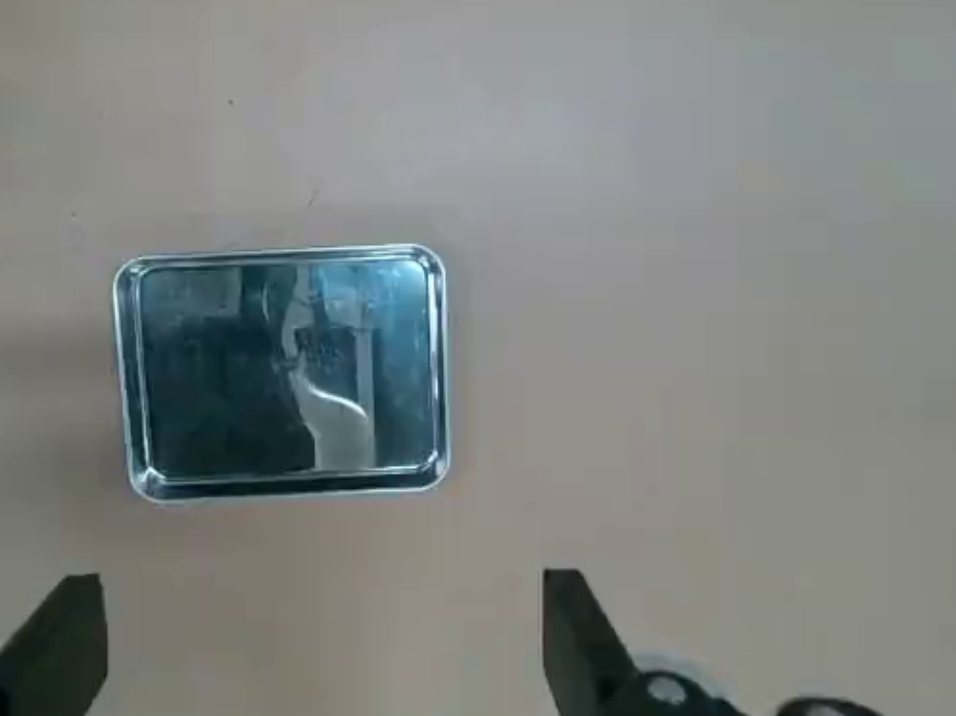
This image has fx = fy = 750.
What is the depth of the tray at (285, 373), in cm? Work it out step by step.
True size ≈ 27.1 cm
Edge pixels: (120, 380), (448, 366)
Apparent size = √((448 − 120)² + (380 − 366)²) = 328 px
Distance = focal length × true size ÷ apparent size = 750 × 27.1 ÷ 328 = 62.0 cm
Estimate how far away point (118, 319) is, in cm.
60.2
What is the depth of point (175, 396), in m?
0.61
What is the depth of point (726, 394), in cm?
63.2
